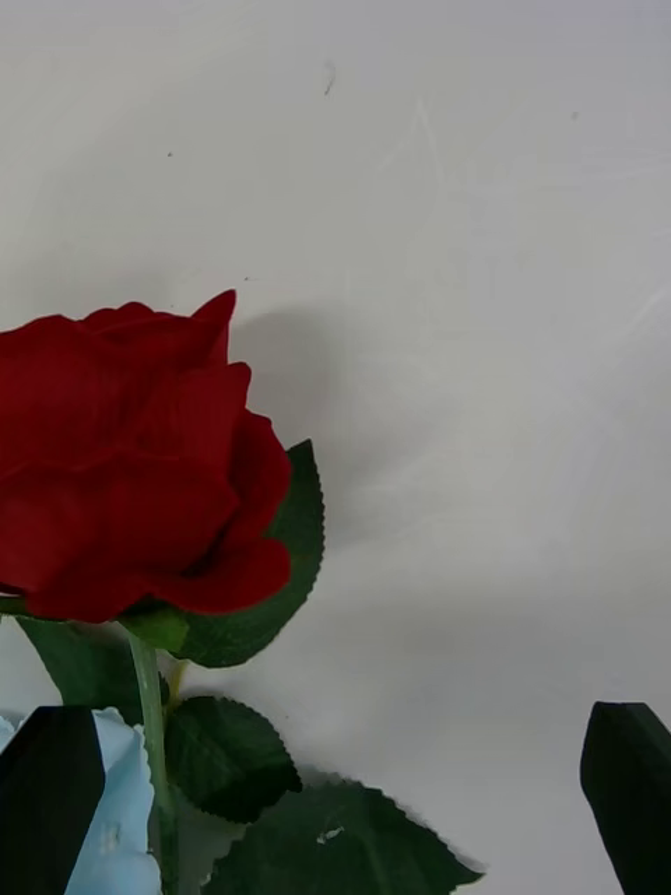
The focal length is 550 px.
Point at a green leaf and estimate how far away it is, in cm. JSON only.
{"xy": [229, 760], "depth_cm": 17.5}
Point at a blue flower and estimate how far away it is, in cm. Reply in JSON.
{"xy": [115, 849], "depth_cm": 13.2}
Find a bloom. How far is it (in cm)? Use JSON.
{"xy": [115, 462], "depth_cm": 9.3}
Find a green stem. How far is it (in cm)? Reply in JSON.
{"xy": [146, 660], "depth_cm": 14.5}
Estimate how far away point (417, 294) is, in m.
0.148
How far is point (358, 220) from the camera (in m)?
0.144
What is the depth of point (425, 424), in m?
0.156
